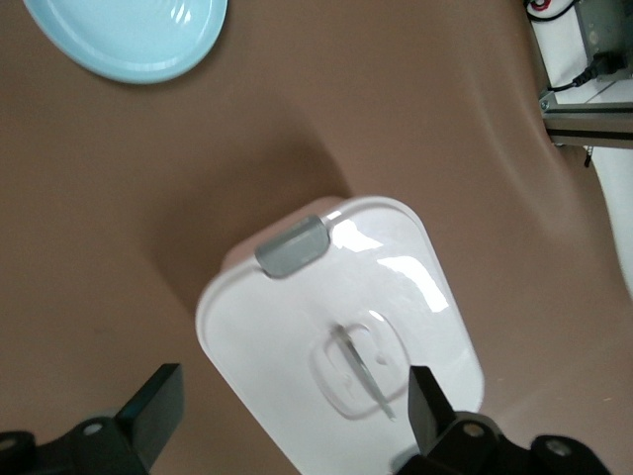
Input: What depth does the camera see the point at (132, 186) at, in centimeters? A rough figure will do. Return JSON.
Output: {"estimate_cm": 43}
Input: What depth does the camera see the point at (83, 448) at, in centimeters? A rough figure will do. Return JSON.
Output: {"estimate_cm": 10}
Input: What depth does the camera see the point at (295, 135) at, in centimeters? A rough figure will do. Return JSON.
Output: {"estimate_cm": 46}
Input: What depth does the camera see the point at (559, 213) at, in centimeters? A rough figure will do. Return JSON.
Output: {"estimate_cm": 59}
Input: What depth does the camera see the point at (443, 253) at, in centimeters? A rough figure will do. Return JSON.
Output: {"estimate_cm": 56}
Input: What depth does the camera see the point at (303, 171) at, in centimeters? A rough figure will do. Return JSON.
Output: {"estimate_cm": 47}
